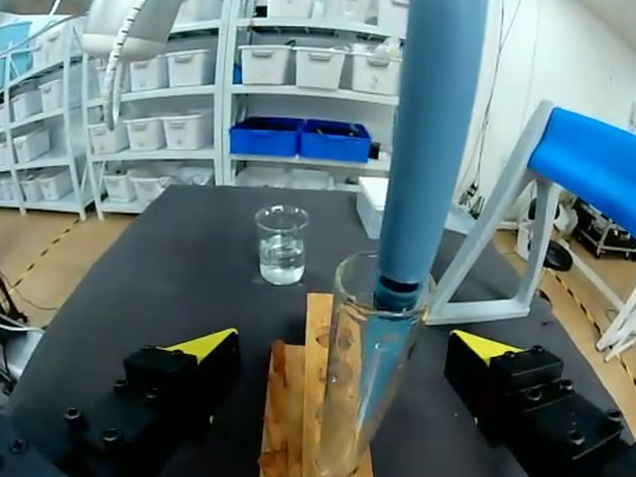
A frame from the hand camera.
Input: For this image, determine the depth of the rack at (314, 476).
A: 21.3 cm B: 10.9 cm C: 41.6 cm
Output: B
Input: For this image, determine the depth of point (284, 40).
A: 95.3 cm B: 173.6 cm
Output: B
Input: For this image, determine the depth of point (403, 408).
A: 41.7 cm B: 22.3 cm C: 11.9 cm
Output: B
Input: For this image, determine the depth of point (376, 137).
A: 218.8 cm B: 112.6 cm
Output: A
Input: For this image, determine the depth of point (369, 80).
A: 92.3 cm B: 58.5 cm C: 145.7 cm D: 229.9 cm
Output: C
